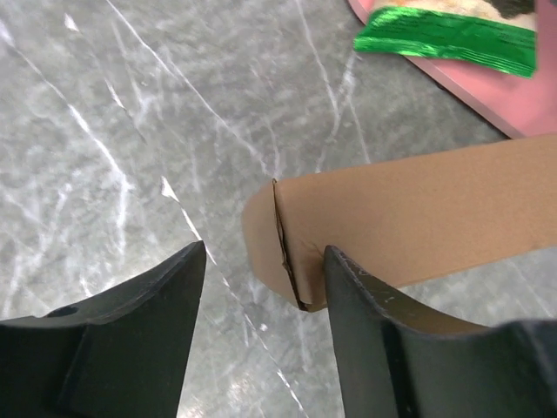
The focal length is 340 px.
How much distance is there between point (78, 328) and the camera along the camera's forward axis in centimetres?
5.7

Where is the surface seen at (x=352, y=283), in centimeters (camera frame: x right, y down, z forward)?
(2.1, 2.1, 9.8)

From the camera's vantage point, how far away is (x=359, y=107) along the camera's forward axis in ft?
1.251

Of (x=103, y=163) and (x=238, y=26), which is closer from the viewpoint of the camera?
(x=103, y=163)

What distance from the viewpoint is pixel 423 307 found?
81mm

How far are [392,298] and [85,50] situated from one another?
0.381m

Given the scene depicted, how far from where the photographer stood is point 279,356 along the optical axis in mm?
326

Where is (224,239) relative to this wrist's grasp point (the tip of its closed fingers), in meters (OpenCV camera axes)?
(-0.045, 0.009, 0.185)

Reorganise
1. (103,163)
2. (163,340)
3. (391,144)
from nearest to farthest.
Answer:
(163,340) < (103,163) < (391,144)

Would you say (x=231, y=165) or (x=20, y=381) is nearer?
(x=20, y=381)

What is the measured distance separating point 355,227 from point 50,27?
1.202ft

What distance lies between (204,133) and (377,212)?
0.755 feet

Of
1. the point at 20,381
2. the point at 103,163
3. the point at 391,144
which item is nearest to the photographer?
the point at 20,381

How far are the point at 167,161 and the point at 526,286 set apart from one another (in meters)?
0.418

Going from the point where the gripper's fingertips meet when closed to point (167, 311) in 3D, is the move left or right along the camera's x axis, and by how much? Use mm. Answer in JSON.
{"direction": "left", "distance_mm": 26}

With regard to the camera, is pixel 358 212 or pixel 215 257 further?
pixel 215 257

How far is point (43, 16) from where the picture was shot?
33.5 cm

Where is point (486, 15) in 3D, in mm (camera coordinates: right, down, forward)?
(194, -182, 313)

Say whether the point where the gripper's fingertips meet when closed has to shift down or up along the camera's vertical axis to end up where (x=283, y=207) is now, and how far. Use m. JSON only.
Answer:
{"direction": "up", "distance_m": 0.019}

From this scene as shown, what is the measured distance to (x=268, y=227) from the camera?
184 millimetres

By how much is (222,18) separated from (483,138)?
33.3cm

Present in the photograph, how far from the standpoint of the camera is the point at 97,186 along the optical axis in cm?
32.1

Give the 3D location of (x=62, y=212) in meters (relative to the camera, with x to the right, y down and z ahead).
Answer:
(-0.199, 0.002, 0.312)

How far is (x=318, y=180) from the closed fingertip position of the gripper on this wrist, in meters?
0.047

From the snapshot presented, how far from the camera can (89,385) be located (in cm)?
6.3

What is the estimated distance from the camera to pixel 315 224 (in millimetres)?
164

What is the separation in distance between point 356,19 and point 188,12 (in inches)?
7.58
